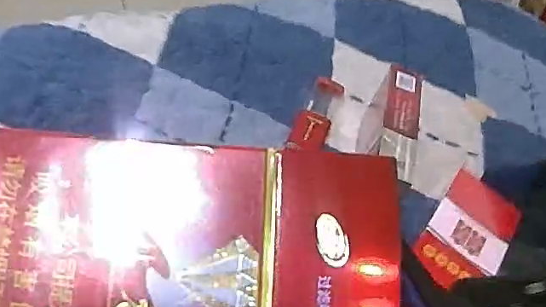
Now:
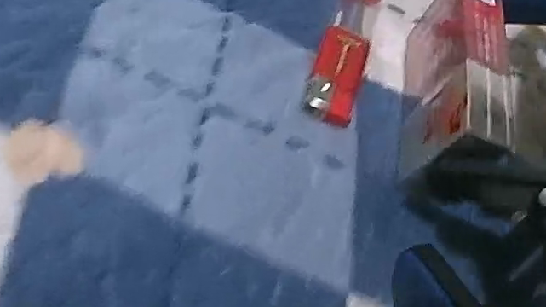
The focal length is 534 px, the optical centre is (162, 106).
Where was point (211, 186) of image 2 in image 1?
hidden
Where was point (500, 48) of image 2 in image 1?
[413, 120]
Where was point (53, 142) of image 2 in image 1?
hidden
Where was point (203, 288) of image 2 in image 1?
hidden
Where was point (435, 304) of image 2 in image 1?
on the gripper
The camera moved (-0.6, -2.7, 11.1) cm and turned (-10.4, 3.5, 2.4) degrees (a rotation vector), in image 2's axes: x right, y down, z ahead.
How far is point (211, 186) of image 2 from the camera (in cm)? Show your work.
In image 1: hidden, so can't triangulate
Depth by eye ≈ 19.5 cm
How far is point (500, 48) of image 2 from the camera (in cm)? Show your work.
In image 1: (413, 120)
Lens distortion: too large to triangulate
Depth by eye ≈ 17.5 cm
